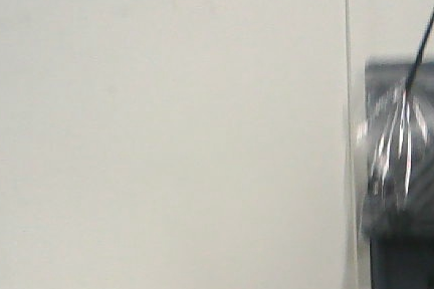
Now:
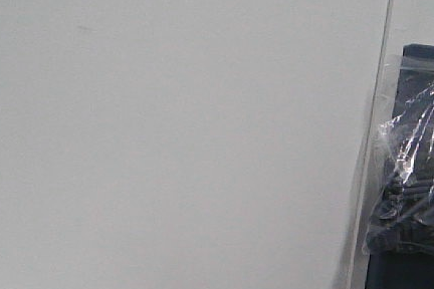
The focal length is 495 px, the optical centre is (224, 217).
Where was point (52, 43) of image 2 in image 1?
[87, 98]
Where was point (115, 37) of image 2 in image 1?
[134, 86]
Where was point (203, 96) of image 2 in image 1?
[209, 122]
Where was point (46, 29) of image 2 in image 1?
[81, 88]
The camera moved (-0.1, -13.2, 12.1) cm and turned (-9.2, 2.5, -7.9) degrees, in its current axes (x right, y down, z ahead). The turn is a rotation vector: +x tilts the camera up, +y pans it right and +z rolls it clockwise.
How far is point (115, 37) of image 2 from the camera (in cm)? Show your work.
Same point in image 1: (134, 86)
Lens distortion: small
Without the rotation = (134, 86) rotated by (9.2, -2.5, 7.9) degrees = (131, -19)
Parallax in y = -19 − 37 = -56 px
Pixels from centre = -19 − 217 = -236 px
Depth = (focal length × move down − pixels from centre × move ahead) ÷ parallax = (495 × (-13.2) − (-236) × 12.1) ÷ (-56) = (-6534 − (-2855.6)) ÷ (-56) = -3678.4 ÷ (-56) = 65.7 cm
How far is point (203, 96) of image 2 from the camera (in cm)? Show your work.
Same point in image 1: (209, 122)
Lens distortion: small
Without the rotation = (209, 122) rotated by (9.2, -2.5, 7.9) degrees = (206, 33)
Parallax in y = 33 − 96 = -63 px
Pixels from centre = 33 − 217 = -184 px
Depth = (focal length × move down − pixels from centre × move ahead) ÷ parallax = (495 × (-13.2) − (-184) × 12.1) ÷ (-63) = (-6534 − (-2226.4)) ÷ (-63) = -4307.6 ÷ (-63) = 68.4 cm
